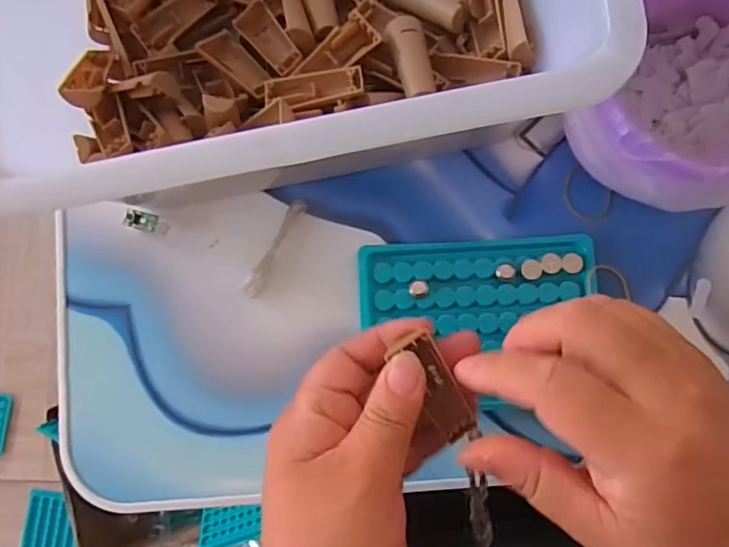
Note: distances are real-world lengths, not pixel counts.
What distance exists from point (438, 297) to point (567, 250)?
0.253 ft

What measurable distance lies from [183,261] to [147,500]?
138 mm

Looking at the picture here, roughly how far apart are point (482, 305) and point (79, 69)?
0.260 metres

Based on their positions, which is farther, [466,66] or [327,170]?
[327,170]

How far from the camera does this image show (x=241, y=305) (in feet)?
1.061

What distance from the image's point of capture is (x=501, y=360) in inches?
7.99

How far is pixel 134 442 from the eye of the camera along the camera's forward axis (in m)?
0.324

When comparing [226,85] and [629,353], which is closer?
[629,353]

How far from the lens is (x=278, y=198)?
0.333 m

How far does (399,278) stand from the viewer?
32.1 centimetres

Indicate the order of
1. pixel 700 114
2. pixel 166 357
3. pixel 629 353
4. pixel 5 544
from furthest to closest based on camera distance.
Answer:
pixel 5 544, pixel 166 357, pixel 700 114, pixel 629 353

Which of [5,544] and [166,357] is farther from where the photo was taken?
[5,544]

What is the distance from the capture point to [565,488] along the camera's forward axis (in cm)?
20.0

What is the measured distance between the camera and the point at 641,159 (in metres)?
0.240

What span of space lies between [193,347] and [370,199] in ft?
0.445

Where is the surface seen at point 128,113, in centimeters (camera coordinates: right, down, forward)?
(-12.5, -8.5, 29.8)

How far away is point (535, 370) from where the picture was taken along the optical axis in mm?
191

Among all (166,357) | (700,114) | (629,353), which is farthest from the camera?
(166,357)

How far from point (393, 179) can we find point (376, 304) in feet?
0.250

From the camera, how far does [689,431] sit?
0.177 metres

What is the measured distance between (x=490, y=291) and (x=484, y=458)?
13.0 centimetres

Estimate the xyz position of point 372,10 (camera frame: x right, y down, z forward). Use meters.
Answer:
(0.005, -0.146, 0.311)

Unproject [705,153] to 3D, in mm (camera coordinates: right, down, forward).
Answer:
(172, -61, 278)
